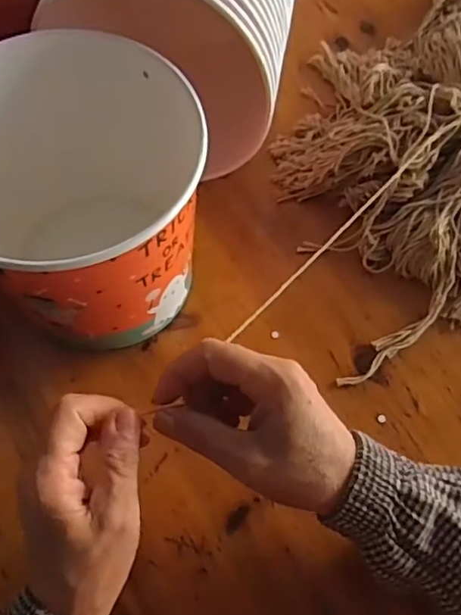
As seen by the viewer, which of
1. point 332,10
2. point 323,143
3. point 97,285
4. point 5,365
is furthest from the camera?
point 332,10

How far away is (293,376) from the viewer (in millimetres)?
277

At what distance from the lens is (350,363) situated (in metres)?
0.41

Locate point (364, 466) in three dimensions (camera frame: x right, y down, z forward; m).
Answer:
(0.069, 0.083, 0.278)

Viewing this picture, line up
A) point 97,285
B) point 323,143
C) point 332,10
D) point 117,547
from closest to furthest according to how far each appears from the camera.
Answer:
point 117,547
point 97,285
point 323,143
point 332,10

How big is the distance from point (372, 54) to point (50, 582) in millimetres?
484

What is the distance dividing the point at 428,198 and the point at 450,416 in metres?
0.17

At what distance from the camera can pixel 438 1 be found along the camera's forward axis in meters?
0.56

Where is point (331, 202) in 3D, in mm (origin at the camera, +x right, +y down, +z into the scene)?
(81, -79, 471)

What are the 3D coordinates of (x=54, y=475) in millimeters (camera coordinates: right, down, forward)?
(-84, 81, 259)

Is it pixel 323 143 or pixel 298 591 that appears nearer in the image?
pixel 298 591

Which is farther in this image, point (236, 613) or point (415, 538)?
point (236, 613)

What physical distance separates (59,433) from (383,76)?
0.38 metres

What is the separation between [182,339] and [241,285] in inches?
2.53

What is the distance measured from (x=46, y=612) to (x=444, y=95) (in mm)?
448

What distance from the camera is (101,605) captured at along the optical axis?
0.26m

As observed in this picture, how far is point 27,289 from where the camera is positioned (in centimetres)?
33.6

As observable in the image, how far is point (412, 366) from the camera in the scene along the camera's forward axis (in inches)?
16.08

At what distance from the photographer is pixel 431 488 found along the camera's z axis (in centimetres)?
28.2

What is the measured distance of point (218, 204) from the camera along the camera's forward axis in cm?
48.1

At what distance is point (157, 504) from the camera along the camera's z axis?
0.36 metres

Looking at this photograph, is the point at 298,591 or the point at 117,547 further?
the point at 298,591

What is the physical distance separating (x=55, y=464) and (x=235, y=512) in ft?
0.47
